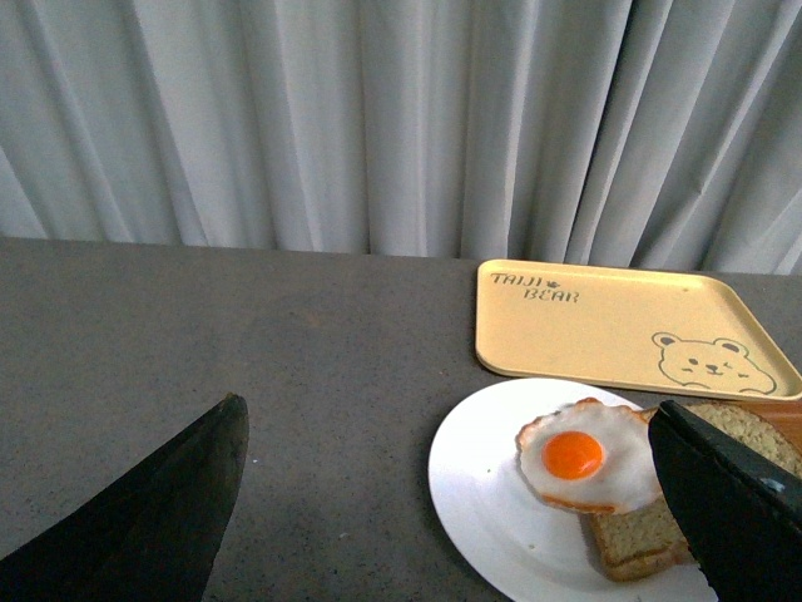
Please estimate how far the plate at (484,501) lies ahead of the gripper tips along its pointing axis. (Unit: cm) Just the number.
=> 16.3
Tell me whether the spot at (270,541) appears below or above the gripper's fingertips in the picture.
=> Below
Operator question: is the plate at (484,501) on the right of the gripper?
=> Yes
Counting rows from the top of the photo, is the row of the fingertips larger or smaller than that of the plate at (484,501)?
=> Smaller
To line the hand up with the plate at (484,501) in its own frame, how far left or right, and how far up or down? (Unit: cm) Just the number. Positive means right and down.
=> (5.1, 22.9)
